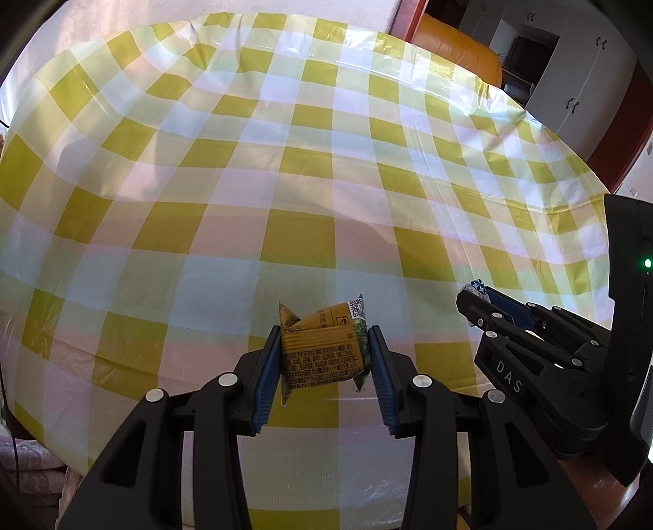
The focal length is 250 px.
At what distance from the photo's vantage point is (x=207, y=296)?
0.158 meters

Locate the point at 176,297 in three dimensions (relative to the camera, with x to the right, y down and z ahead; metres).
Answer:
(-0.105, 0.018, 0.151)

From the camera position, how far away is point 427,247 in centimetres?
22.7

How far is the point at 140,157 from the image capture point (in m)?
0.205

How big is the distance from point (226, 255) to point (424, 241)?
0.178m

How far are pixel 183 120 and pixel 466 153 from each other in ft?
1.452

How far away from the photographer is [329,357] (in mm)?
105

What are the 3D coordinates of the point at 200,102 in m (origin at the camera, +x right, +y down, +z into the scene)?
(-0.179, -0.237, 0.262)

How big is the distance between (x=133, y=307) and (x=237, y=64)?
0.394m

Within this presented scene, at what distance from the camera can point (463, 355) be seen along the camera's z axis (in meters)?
0.173

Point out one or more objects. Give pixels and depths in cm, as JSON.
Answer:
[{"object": "yellow snack packet", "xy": [325, 354], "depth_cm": 10.5}]

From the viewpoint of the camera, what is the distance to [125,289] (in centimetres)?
14.3

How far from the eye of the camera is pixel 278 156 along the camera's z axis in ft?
0.842

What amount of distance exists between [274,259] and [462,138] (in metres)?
0.410

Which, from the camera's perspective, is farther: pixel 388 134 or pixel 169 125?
pixel 388 134

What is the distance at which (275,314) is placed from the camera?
0.162 m

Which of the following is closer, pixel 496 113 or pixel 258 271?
pixel 258 271

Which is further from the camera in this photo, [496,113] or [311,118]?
[496,113]
